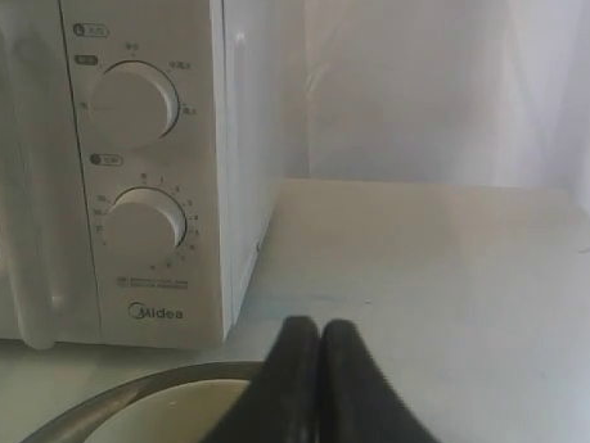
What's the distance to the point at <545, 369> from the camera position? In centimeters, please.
46.0 cm.
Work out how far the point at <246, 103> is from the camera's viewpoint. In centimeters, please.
47.7 cm.
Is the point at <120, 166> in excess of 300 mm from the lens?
Yes.
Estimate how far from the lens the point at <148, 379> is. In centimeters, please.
42.4 cm.
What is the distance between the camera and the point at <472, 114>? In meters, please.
0.861 m.
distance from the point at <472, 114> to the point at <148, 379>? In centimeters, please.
60.7 cm.
